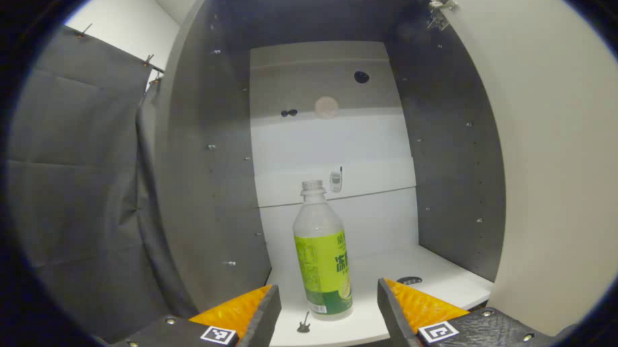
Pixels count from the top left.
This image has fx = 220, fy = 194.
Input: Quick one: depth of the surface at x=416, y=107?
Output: 425 mm
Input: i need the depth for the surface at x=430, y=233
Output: 428 mm
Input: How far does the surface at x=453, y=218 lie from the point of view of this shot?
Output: 337 mm
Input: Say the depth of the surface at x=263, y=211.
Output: 485 mm
